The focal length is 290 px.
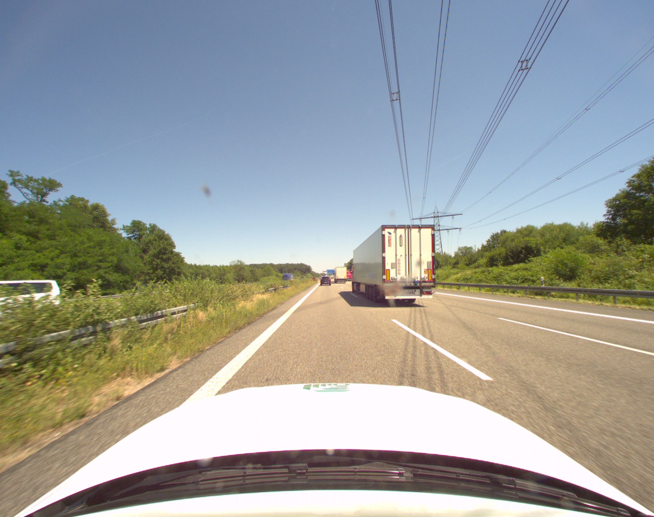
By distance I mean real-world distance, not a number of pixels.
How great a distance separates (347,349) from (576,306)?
43.5ft

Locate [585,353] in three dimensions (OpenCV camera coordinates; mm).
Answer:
(4949, 1797, 5488)

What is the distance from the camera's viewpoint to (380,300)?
15.4m

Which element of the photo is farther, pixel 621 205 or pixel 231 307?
pixel 621 205

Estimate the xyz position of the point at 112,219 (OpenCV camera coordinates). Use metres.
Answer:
(-49.07, -8.76, 65.54)

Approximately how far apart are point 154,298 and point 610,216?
2271 inches

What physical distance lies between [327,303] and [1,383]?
46.2ft

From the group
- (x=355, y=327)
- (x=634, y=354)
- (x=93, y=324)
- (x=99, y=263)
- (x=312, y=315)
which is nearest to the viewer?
(x=93, y=324)

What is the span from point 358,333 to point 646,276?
1878 cm

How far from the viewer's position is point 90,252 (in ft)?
124

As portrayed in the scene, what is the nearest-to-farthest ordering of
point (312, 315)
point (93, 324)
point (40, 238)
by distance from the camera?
point (93, 324), point (312, 315), point (40, 238)

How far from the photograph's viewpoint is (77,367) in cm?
404

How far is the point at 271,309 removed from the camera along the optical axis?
13.6m

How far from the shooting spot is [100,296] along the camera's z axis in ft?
17.4

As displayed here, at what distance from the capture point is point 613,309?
39.9ft

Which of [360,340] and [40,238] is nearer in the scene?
[360,340]

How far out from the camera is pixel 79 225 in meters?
54.1

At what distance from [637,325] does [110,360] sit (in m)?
13.0

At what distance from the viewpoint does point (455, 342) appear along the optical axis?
21.2 ft

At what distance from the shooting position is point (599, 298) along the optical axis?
1639 cm

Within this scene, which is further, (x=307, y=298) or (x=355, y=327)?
(x=307, y=298)

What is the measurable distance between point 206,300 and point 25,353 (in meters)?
5.72

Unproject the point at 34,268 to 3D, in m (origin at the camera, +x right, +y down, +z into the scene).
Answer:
(-35.38, 1.18, 34.13)
